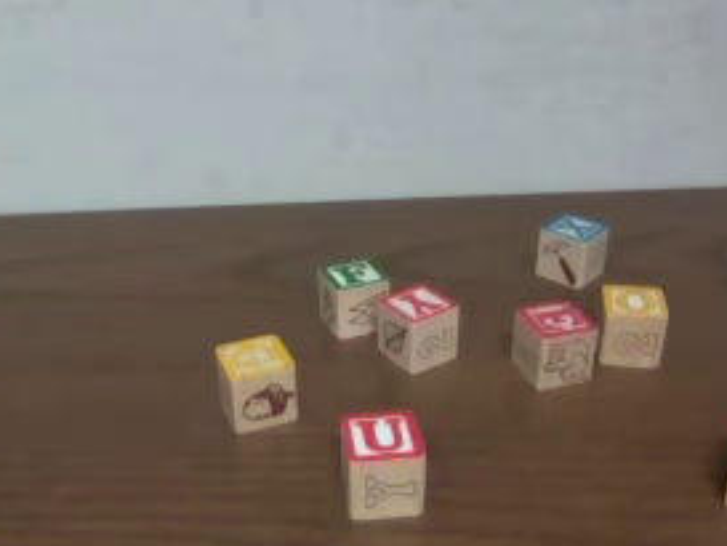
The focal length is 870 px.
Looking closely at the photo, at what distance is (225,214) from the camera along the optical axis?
606 millimetres

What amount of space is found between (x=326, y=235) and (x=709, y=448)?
28.1cm

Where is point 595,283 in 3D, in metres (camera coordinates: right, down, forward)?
(0.134, 0.007, 0.509)

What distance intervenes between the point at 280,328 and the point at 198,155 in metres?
0.185

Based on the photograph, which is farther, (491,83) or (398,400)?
(491,83)

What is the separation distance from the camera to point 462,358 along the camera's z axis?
44.0 centimetres

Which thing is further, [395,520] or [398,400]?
[398,400]

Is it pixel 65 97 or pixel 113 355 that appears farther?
pixel 65 97

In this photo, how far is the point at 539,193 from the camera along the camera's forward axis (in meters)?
0.634

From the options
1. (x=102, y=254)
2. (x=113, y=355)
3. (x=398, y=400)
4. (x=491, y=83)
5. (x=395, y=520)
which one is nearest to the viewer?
(x=395, y=520)

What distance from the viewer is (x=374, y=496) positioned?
0.332m

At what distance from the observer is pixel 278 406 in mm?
386

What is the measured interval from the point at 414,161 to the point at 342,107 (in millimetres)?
64

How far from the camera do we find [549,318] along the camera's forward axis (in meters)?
0.416

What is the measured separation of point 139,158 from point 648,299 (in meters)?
0.350

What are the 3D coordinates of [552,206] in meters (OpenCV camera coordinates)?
(0.130, -0.045, 0.609)

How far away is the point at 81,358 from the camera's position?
1.452ft

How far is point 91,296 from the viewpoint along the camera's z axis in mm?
501

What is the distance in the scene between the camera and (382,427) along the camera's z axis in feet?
1.123

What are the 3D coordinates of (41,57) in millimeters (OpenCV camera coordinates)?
(-208, -139, 560)

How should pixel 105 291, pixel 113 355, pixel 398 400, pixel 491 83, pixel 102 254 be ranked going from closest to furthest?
pixel 398 400
pixel 113 355
pixel 105 291
pixel 102 254
pixel 491 83

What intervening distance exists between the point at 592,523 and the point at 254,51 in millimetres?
373

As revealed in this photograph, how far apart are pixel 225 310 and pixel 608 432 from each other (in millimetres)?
219
